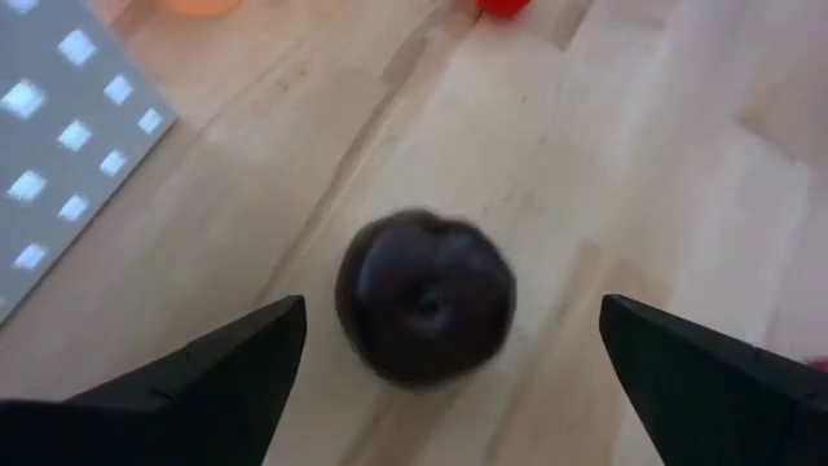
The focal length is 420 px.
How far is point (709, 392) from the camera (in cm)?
7.2
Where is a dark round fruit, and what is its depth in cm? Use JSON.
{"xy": [427, 278], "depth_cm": 11.4}
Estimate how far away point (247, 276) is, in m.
0.157
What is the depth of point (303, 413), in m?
0.147
